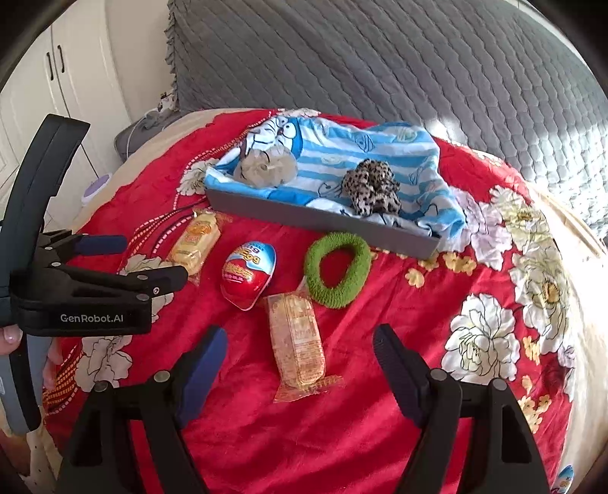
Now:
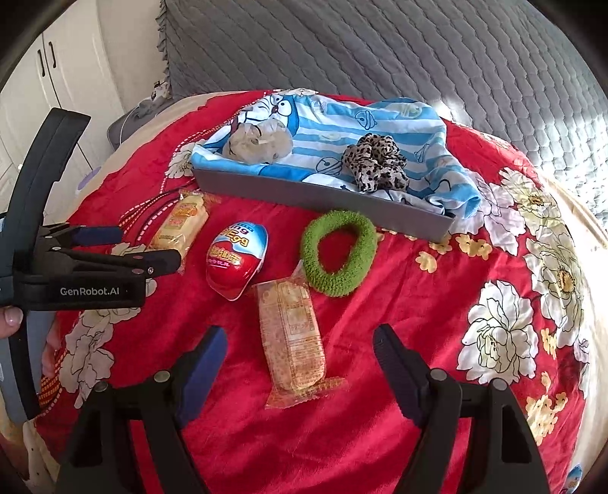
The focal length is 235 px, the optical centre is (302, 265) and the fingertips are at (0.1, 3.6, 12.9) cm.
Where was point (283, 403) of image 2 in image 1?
[289, 397]
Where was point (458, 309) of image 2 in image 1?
[441, 319]
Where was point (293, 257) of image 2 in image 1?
[298, 273]
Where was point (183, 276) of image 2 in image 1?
[198, 288]
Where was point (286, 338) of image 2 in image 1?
[293, 342]
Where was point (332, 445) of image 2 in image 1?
[330, 434]
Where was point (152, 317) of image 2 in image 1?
[169, 323]
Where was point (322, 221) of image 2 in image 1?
[324, 242]
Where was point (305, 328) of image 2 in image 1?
[308, 334]
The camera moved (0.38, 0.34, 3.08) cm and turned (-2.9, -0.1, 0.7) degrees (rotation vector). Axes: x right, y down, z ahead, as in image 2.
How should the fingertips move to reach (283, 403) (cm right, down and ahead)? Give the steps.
Same point in image 1: (289, 397)
Lens distortion: noticeable, but triangulation still works here
With the camera's turn undone = (289, 397) rotated by (2.9, 0.1, -0.7) degrees = (291, 382)
Shift in y = 382 − 403 = -21 px
Pixels from centre = 382 − 265 = 117 px
Depth = (focal length × move down − pixels from centre × move ahead) ÷ shift = (235 × 0.34 − 117 × 3.08) ÷ (-21) = (79.9 − 360.36) ÷ (-21) = -280.46 ÷ (-21) = 13.4 cm
Right of the camera ≈ -1.2 cm
Down from the camera ≈ 9.1 cm
From the fingertips = (right, down, depth) − fingertips = (-1.2, 9.1, 13.4) − (0.1, 3.6, 12.9) = (-1.3, 5.5, 0.5) cm
Between the fingers? no
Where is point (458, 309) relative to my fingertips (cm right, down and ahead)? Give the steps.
Same point in image 1: (441, 319)
Lens distortion: too large to triangulate
Estimated depth ≈ 16.1 cm
Right of the camera ≈ 12.9 cm
Down from the camera ≈ 3.7 cm
From the fingertips = (right, down, depth) − fingertips = (12.9, 3.7, 16.1) − (0.1, 3.6, 12.9) = (12.8, 0.1, 3.2) cm
Between the fingers? no
